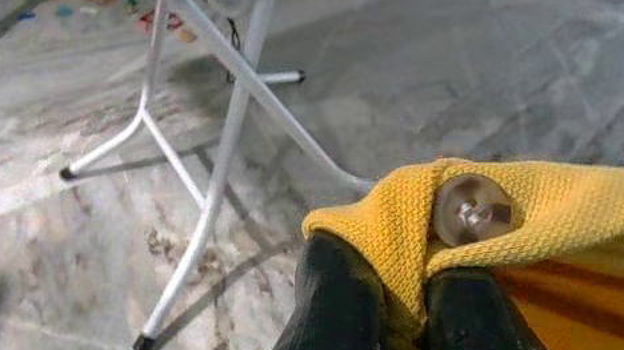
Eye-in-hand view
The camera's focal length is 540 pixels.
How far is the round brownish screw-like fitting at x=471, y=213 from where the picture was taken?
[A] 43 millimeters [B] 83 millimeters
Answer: B
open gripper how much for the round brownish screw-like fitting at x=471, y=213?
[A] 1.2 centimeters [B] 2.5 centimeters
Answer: A
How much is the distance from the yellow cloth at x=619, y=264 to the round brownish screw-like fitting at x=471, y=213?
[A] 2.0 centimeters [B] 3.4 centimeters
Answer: B
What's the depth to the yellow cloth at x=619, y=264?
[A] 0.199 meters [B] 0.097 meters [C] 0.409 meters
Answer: B
